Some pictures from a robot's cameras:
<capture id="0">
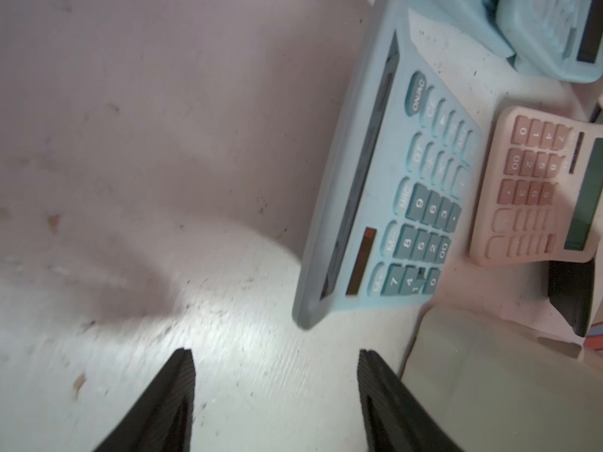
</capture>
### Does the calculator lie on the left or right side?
right

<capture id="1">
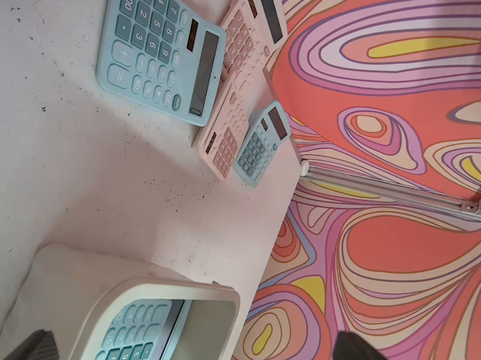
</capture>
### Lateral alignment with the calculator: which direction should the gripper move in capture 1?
left

